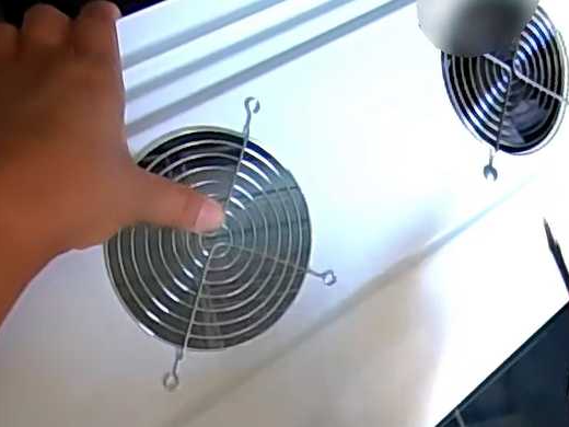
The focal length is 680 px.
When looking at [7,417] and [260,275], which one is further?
[260,275]

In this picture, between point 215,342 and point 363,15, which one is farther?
point 363,15

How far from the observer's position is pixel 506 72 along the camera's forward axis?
45.3 centimetres

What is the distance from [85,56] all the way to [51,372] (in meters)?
0.140

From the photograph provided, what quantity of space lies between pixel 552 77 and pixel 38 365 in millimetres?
375

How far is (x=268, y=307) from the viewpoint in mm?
363

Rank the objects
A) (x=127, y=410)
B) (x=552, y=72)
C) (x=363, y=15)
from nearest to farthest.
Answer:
(x=127, y=410) < (x=363, y=15) < (x=552, y=72)

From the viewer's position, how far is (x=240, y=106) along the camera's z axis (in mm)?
363

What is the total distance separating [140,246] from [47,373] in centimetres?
7.1

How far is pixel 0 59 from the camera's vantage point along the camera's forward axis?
0.298 m

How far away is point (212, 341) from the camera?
348mm

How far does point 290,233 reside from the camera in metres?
0.368

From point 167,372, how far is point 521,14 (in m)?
0.317

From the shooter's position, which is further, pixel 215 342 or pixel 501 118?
pixel 501 118

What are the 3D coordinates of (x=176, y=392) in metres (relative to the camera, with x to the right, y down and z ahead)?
(-0.054, 0.090, 0.342)

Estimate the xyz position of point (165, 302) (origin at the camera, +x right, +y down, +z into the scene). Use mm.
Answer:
(-59, 44, 337)

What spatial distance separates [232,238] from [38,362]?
0.363 feet

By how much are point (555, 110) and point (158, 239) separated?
0.990ft

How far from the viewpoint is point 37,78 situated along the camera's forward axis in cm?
27.4

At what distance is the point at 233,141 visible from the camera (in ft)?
1.166

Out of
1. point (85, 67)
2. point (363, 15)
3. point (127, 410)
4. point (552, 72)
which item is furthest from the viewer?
point (552, 72)

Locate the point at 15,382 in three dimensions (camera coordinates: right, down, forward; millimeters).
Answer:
(-115, 73, 292)

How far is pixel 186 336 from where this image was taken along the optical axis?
1.115 feet
